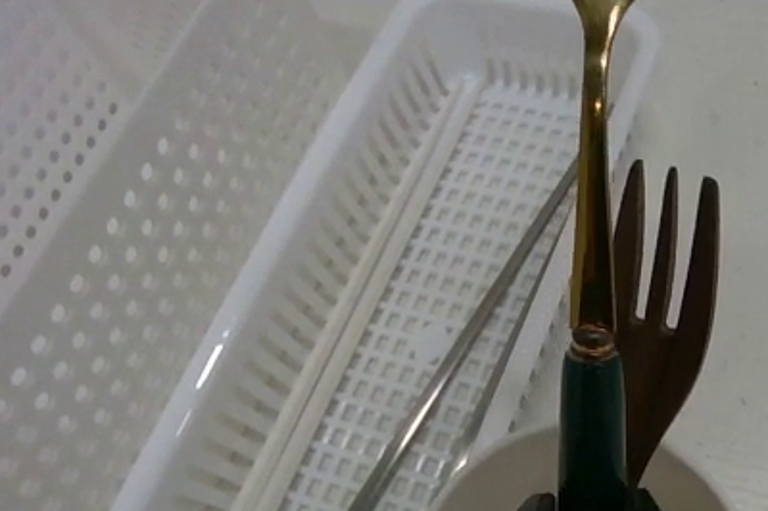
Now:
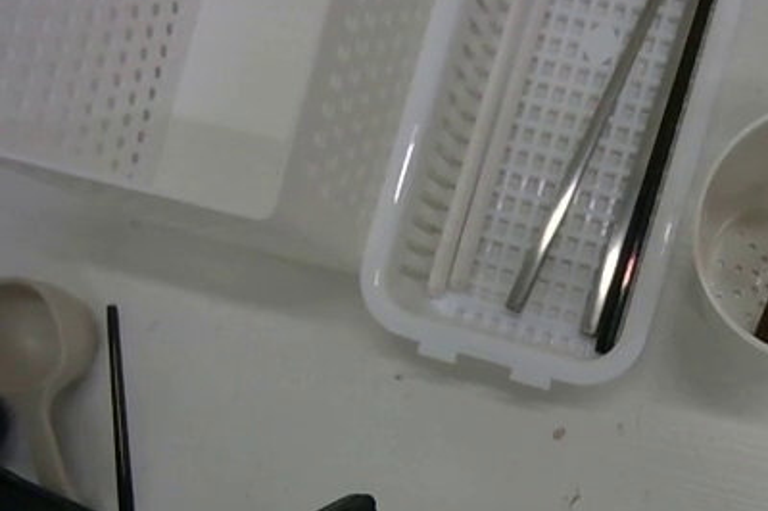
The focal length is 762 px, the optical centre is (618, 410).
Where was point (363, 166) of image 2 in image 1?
[81, 469]
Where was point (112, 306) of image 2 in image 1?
out of view
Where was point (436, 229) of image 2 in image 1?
out of view
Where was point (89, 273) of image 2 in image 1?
out of view
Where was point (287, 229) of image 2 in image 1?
out of view
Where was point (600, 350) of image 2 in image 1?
out of view
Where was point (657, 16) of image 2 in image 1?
[495, 316]
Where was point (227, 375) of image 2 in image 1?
out of view
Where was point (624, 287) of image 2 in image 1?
out of view
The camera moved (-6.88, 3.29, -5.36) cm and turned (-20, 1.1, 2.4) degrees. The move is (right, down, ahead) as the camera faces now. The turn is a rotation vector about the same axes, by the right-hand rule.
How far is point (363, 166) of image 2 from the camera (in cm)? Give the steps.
Same point in image 1: (81, 469)
Lens distortion: too large to triangulate
Depth by eye ≈ 25.4 cm
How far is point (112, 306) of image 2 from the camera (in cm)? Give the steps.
Same point in image 1: out of view, so can't triangulate
Depth by eye ≈ 31.9 cm
